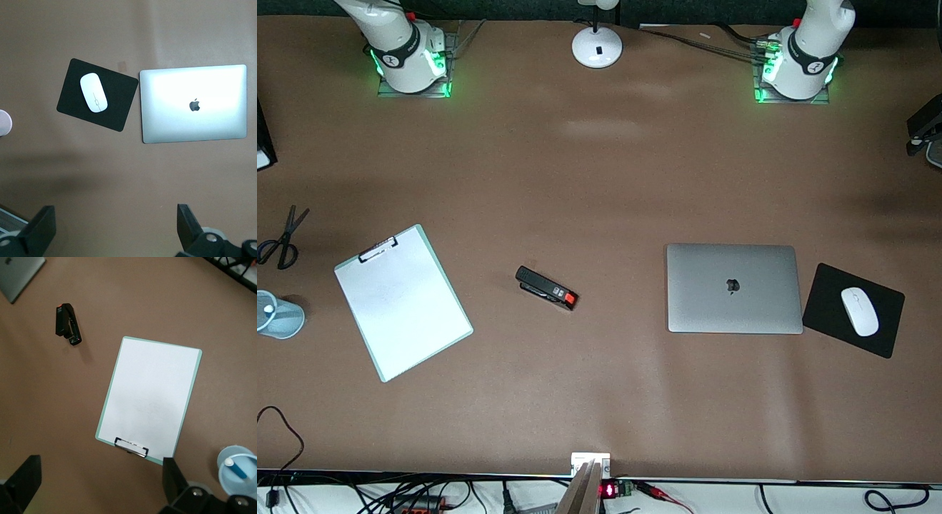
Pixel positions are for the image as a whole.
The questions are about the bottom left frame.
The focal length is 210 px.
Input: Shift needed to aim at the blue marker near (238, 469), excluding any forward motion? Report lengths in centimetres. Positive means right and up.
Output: (24.8, -12.8)
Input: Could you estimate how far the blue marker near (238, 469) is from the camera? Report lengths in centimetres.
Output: 39.9
